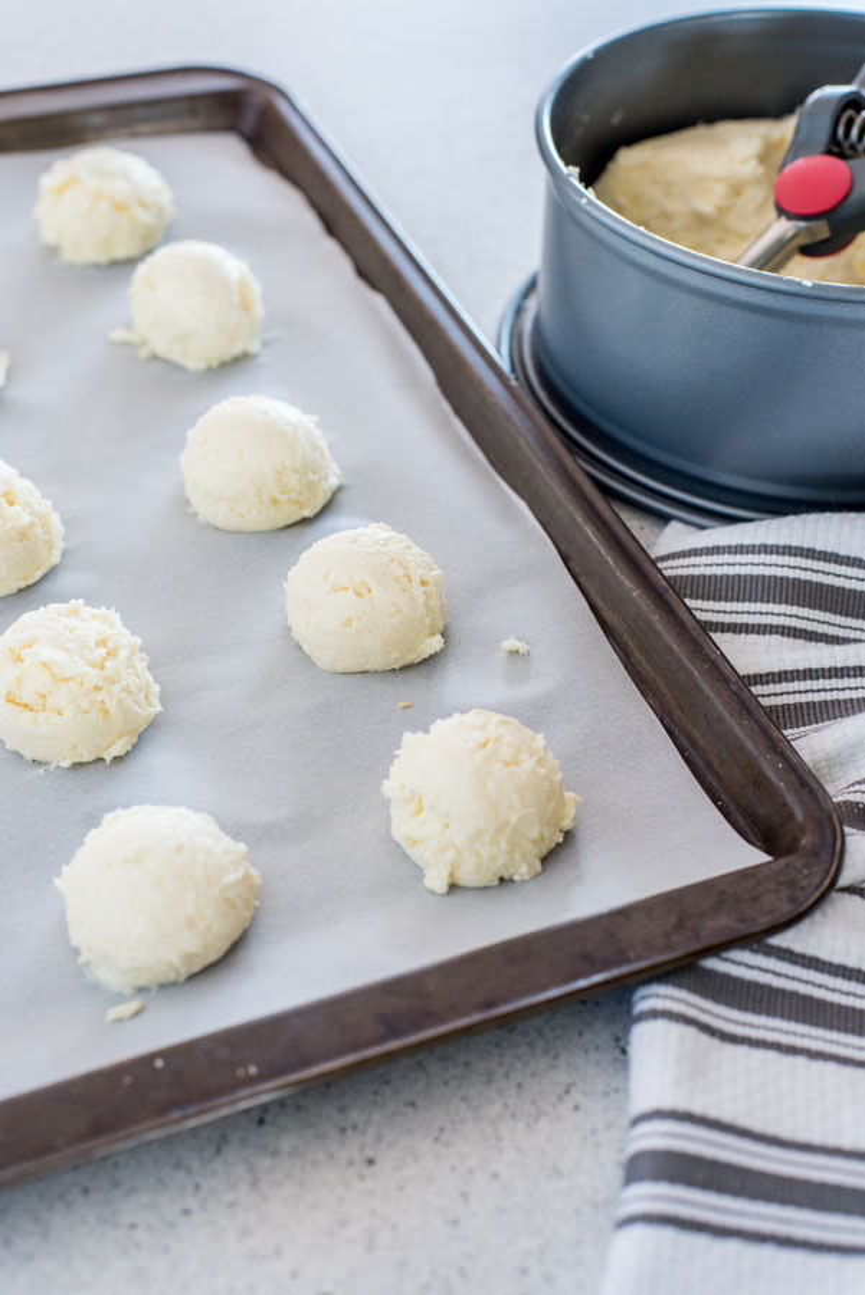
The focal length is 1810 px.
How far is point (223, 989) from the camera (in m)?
0.370
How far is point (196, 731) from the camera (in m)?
0.426
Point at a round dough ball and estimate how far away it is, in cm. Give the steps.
Position in the image: (156, 895)
Edges: (71, 941), (245, 846)
Size in the image = √((245 - 71)² + (941 - 846)²) = 198 px
True size ≈ 4.1 cm
Distance from the camera = focal length · true size / size in the image = 1810 · 4.1 / 198 = 37.5 cm
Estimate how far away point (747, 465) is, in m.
0.456
